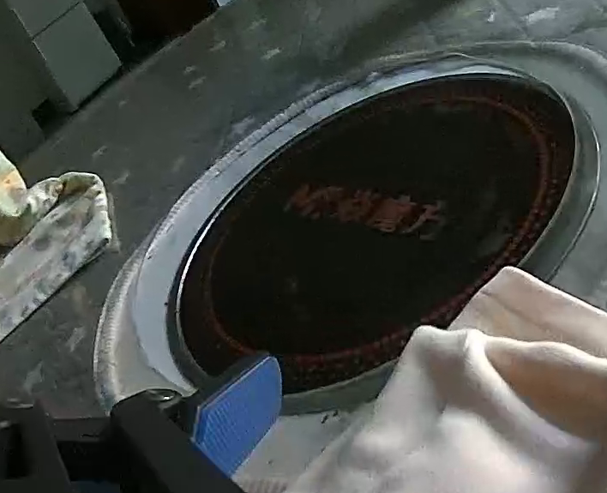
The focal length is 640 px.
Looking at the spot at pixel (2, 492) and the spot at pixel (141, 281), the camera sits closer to the spot at pixel (2, 492).
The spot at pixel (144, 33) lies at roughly 4507 mm from the camera.
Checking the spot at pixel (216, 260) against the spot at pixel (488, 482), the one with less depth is the spot at pixel (488, 482).
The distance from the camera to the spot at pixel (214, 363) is 298 mm.
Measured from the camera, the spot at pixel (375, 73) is 437 mm away.
